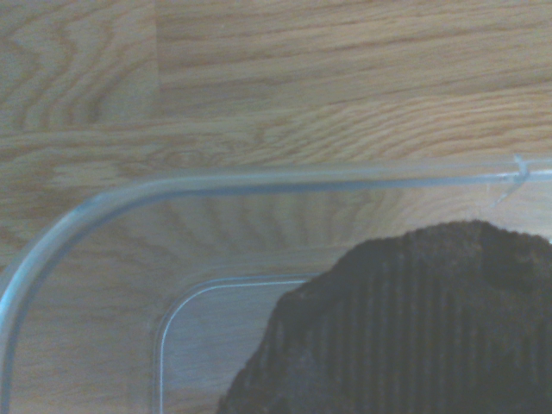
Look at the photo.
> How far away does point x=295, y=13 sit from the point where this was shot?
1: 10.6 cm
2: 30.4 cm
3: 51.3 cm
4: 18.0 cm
4: 18.0 cm
